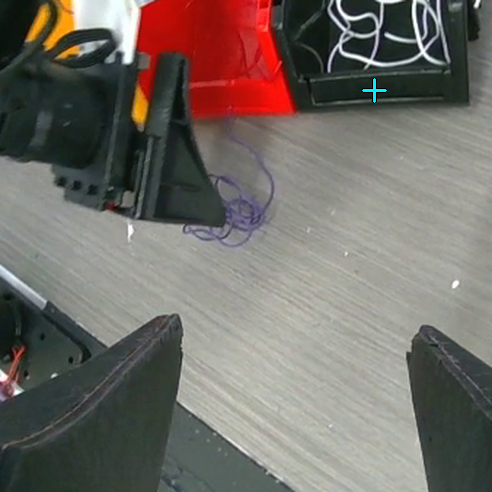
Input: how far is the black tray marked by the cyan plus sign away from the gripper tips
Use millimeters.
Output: ~265mm
